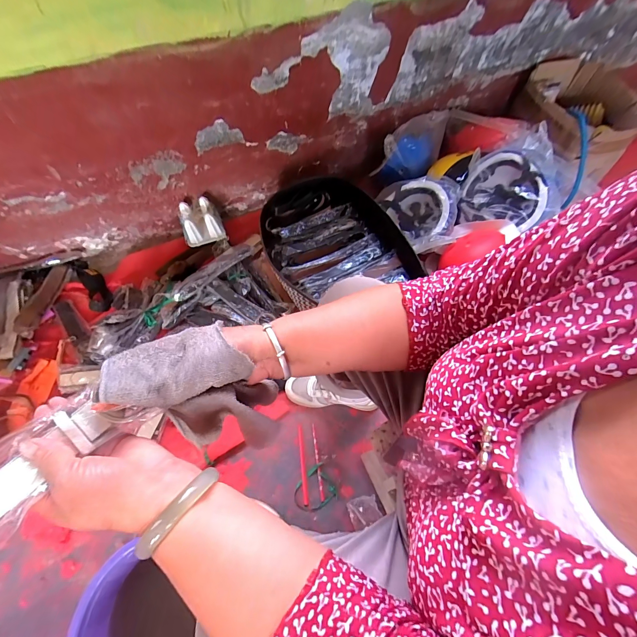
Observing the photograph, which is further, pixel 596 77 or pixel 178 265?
pixel 596 77

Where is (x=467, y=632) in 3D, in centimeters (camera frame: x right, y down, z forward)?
(9.2, 19.5, 19.6)

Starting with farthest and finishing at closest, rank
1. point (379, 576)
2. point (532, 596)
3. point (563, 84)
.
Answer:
point (563, 84) > point (379, 576) > point (532, 596)

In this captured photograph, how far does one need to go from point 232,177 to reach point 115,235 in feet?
1.400

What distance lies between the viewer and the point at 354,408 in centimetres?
81.3

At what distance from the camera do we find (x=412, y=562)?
0.844 feet

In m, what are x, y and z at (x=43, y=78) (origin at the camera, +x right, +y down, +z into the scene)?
(-0.566, -0.492, 0.648)

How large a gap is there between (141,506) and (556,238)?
14.10 inches

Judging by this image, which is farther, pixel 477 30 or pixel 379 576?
pixel 477 30

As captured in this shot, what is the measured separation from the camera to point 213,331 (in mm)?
302

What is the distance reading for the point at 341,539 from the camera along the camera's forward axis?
37.0 centimetres

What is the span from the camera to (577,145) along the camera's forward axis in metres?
0.947

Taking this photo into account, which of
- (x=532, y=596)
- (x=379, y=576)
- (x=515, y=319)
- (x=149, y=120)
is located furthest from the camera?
(x=149, y=120)

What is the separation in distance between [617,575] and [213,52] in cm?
101.1

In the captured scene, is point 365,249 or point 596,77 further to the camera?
point 596,77

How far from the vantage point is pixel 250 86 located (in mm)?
821

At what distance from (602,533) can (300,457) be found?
2.243ft

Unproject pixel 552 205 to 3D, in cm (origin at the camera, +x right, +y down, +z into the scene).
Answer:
(63.3, -30.5, 85.4)

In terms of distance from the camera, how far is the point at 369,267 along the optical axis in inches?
34.07

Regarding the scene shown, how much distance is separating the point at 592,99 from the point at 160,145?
1376 mm

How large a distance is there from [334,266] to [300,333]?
0.567m

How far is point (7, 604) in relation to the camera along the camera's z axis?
0.658 m

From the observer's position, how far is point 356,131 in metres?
1.030
